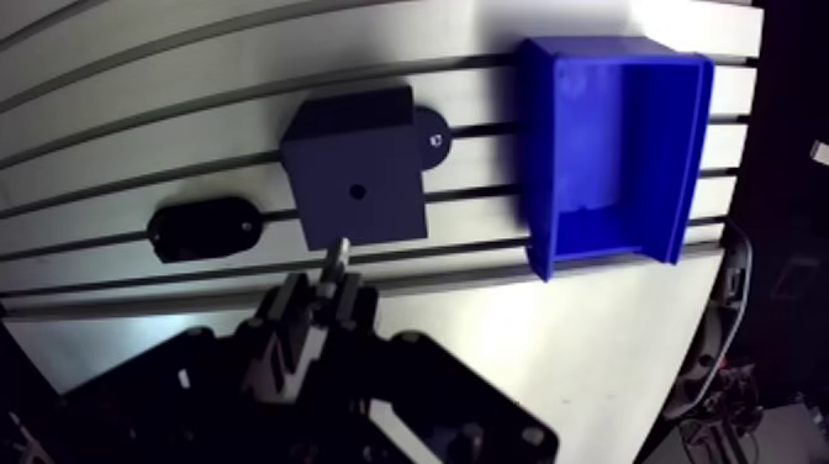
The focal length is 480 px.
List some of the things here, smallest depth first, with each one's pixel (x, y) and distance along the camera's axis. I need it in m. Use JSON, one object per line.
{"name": "black box with hole", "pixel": [353, 164], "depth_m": 0.256}
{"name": "blue plastic bin", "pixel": [611, 138], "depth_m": 0.322}
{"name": "black oval plastic part", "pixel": [220, 227], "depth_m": 0.343}

